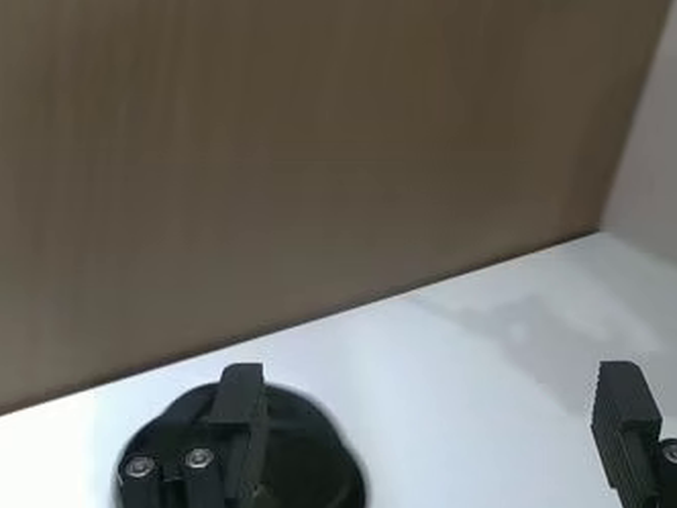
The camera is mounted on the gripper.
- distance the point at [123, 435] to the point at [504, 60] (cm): 38.6
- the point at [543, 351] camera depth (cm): 61.2
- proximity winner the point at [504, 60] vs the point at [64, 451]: point at [64, 451]
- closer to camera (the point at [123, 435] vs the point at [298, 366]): point at [123, 435]
